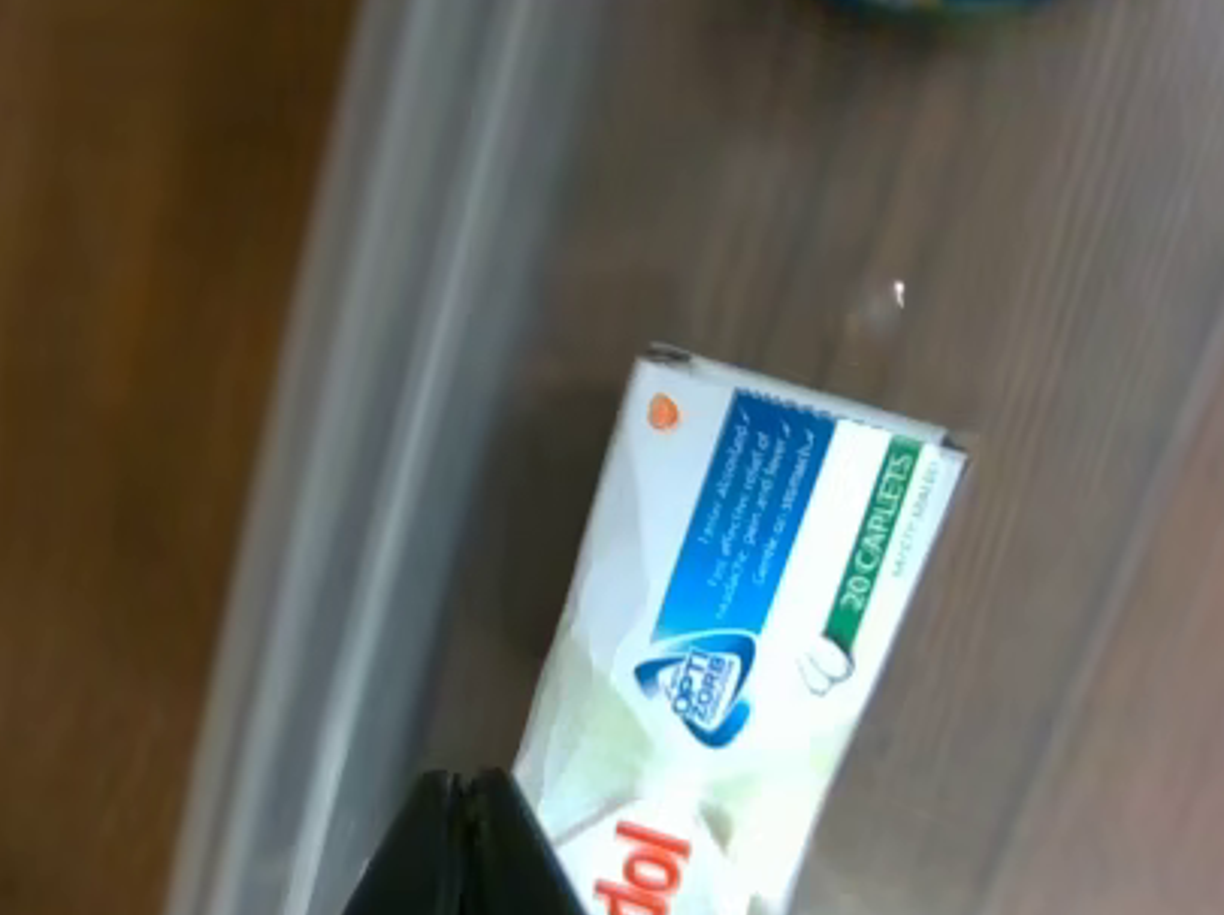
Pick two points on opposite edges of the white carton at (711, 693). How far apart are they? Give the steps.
True size ≈ 4.4 cm
Edges: (555, 646), (850, 736)
Size in pixels = √((850 - 555)² + (736 - 646)²) = 308 px
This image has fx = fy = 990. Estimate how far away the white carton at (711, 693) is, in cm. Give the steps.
Distance from the camera = focal length × true size / size in pixels = 990 × 4.4 / 308 = 14.1 cm
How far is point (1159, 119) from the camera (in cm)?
15.7
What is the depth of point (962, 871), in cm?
18.0
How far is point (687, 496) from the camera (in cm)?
13.8
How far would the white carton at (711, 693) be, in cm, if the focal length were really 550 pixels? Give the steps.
Distance from the camera = focal length × true size / size in pixels = 550 × 4.4 / 308 = 7.9 cm
